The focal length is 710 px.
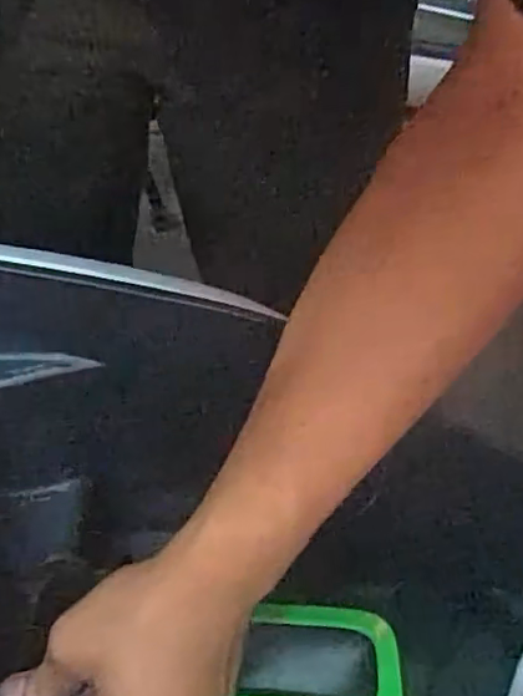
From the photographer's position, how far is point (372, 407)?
0.945 feet

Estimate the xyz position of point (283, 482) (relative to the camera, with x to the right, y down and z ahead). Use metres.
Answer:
(0.009, 0.056, 0.289)

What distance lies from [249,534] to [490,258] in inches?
5.68

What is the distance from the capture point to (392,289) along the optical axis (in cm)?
29.0

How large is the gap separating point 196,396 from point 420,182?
7.79 inches

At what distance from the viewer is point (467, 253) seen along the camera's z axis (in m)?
0.276

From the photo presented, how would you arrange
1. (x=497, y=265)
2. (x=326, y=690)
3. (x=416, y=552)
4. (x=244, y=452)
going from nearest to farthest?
(x=497, y=265) < (x=244, y=452) < (x=326, y=690) < (x=416, y=552)

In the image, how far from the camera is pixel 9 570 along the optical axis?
1.234 feet

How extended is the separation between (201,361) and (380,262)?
0.177 metres

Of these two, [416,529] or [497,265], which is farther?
[416,529]

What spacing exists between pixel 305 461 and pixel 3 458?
196mm

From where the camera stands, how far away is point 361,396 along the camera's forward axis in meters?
0.287

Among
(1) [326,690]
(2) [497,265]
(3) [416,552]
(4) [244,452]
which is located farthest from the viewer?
(3) [416,552]

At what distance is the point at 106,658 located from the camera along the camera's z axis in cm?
27.8

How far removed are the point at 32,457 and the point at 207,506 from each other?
146 millimetres

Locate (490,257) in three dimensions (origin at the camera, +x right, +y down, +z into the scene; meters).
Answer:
(0.086, -0.033, 0.272)

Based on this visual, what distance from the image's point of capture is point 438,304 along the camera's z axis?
27.8 centimetres

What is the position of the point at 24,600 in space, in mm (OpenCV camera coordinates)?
(-130, 139, 373)

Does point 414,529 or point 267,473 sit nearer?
point 267,473

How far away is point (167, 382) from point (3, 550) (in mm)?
137

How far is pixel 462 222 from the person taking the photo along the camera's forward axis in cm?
28.0

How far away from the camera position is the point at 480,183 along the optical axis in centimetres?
28.1

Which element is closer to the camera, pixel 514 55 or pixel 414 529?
pixel 514 55
